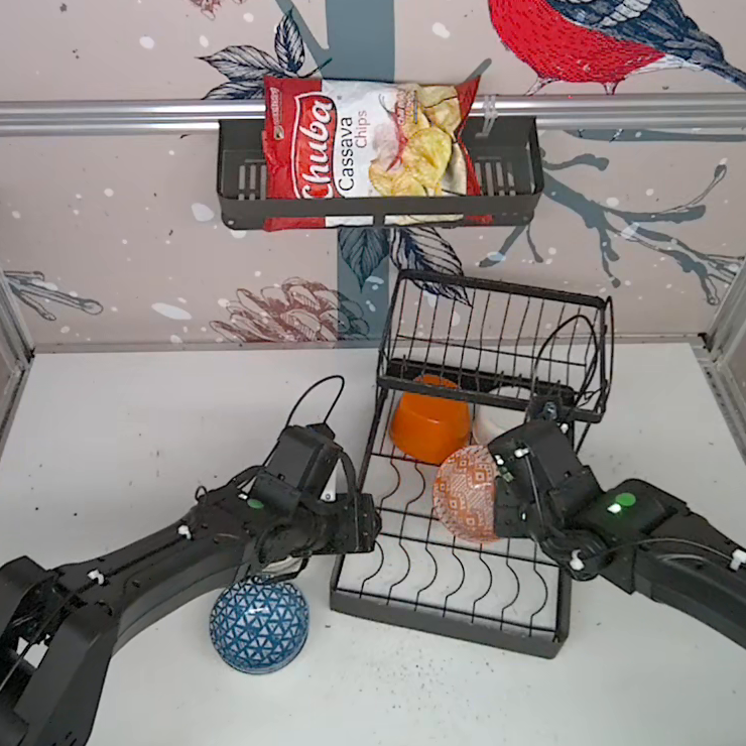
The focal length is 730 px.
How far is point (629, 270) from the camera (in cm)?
117.7
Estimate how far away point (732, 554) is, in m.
0.52
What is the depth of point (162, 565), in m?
0.55
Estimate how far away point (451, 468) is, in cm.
88.0
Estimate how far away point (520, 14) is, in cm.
89.0
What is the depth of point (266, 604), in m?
0.90
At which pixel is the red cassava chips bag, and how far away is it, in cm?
(324, 139), 87.9 cm
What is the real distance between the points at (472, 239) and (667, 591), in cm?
71.5
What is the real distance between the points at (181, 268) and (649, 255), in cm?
74.1
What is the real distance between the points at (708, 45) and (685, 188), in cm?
20.6
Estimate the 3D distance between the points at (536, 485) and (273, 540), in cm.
23.7
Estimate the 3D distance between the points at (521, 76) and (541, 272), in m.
0.34
